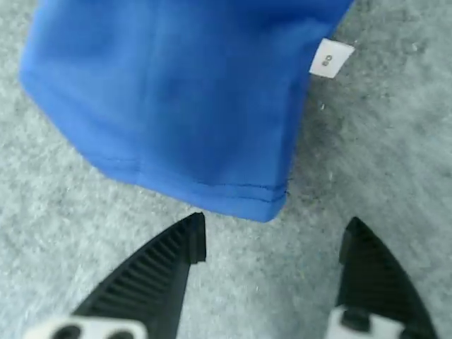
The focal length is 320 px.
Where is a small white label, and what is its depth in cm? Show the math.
Pixel: (332, 58)
Opposite edges: (316, 53), (343, 64)
Span in the image = √((343 - 316)² + (64 - 53)²) = 29 px
True span ≈ 1.2 cm
Depth = focal length · true span / span in the image = 320 · 1.2 / 29 = 13.2 cm
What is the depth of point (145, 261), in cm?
10.0
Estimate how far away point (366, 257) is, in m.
0.100
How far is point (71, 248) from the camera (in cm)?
17.3
